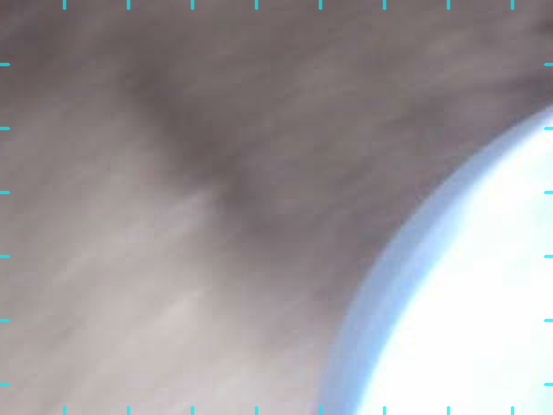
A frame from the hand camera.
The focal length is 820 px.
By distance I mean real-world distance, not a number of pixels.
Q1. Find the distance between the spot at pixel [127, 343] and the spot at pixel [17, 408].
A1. 31 millimetres

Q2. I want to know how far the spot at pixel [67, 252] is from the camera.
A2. 207 millimetres

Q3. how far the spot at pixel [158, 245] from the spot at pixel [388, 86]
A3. 77 millimetres

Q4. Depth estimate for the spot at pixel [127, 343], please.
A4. 211 millimetres

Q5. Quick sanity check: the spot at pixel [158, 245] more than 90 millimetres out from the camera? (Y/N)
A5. Y

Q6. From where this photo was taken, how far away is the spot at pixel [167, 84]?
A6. 213 millimetres

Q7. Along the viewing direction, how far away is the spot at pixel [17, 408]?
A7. 204 millimetres

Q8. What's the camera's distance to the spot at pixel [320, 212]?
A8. 224 millimetres

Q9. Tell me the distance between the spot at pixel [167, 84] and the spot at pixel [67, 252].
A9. 49 millimetres

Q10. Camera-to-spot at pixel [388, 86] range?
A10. 230 millimetres

